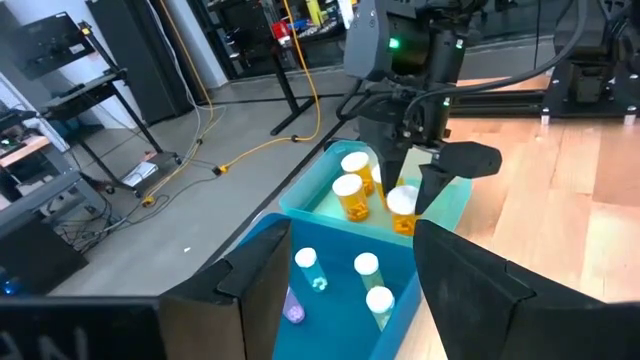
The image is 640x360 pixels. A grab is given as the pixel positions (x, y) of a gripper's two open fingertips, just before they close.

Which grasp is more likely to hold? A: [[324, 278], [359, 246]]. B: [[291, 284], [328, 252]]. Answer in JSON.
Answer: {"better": "B", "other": "slips"}

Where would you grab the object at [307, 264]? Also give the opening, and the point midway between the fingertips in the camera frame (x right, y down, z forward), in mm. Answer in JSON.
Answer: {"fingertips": [[297, 279], [328, 261]], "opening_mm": 46, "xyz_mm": [-13, 114, 425]}

